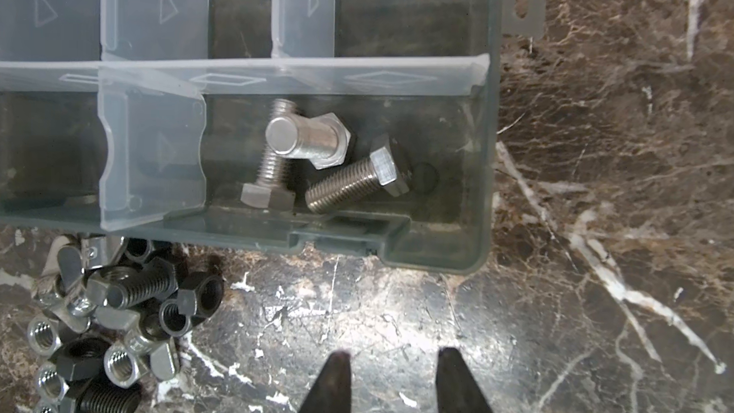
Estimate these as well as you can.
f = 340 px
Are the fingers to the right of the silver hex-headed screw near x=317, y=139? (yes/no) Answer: Yes
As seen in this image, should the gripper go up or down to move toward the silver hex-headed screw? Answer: Up
